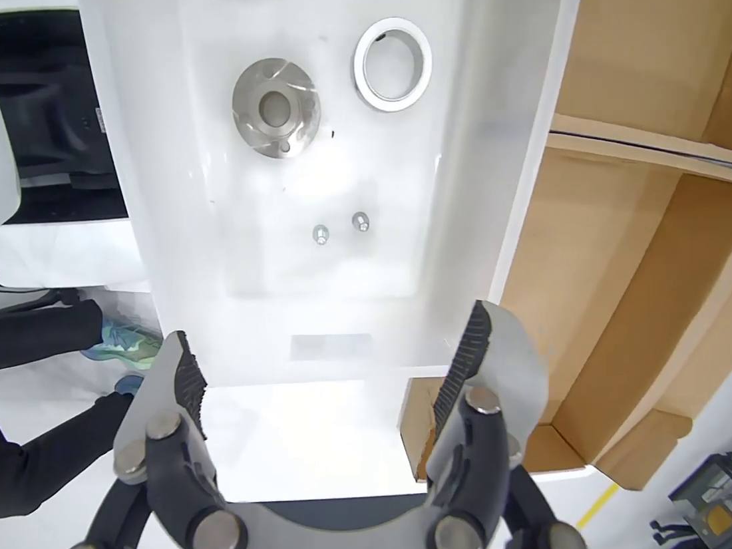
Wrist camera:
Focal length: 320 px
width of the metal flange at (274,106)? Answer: 2.2 in, roughly.
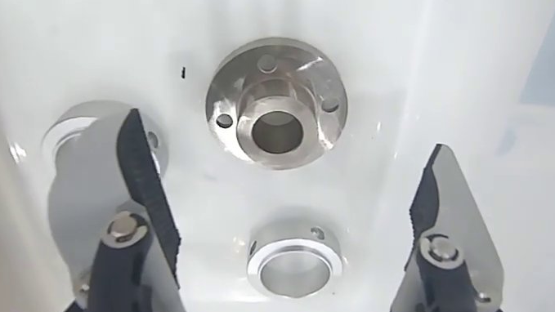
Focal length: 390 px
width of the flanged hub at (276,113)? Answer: 2.1 in, roughly.
